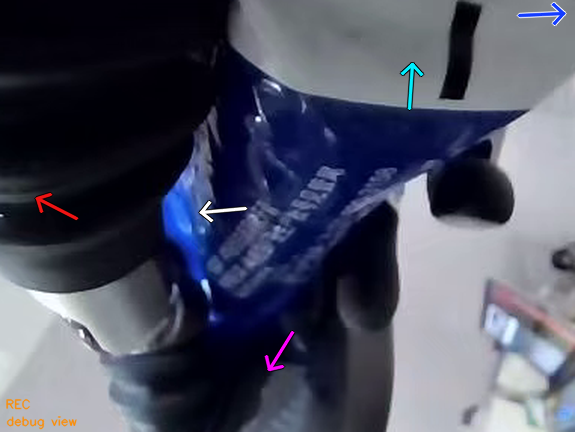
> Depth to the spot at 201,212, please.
Roughly 121 millimetres.
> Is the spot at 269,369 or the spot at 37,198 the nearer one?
The spot at 37,198.
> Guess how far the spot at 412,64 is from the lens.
Roughly 70 millimetres.
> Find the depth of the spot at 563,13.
Roughly 73 millimetres.
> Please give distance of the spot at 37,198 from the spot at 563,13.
Roughly 91 millimetres.
